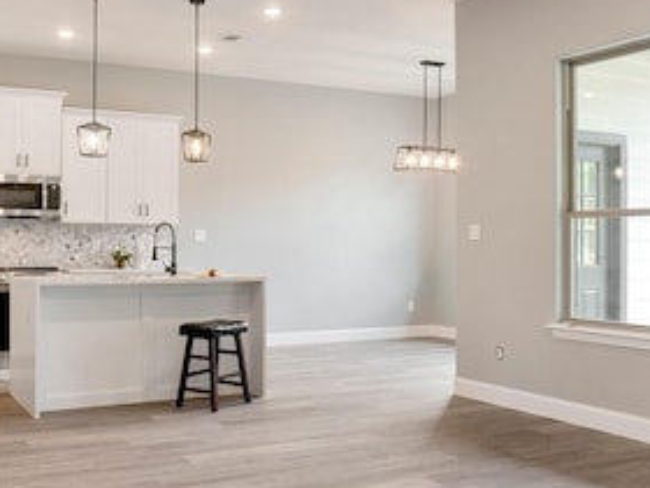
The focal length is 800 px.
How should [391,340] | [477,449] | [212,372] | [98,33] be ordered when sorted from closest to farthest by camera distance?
[477,449]
[212,372]
[98,33]
[391,340]

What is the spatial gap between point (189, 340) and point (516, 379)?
2.34 metres

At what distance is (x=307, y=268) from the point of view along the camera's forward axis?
30.9ft

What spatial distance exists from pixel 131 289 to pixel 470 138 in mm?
2778

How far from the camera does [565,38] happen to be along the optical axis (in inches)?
213

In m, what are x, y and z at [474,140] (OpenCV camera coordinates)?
(1.11, -0.77, 6.13)

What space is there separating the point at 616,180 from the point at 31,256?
547 centimetres

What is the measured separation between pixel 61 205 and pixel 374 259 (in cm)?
398

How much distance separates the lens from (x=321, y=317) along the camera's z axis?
9.52 meters

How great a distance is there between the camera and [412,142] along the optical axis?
33.2 ft

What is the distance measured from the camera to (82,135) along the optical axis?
5.79m

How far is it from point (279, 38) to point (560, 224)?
3251 mm

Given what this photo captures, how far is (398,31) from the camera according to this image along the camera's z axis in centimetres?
715

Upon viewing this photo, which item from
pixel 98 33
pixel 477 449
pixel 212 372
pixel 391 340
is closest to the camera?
pixel 477 449

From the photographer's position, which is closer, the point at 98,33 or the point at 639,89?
the point at 639,89

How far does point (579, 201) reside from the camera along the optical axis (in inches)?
215

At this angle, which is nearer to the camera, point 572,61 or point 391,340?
point 572,61

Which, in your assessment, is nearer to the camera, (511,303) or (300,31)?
(511,303)

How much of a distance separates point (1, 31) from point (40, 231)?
198cm

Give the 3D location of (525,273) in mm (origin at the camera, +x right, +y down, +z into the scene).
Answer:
(1393, 211, 5674)

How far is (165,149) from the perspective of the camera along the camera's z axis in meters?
8.20

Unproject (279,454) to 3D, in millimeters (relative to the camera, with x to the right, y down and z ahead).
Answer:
(-253, 1159, 4331)

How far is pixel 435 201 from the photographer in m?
10.4
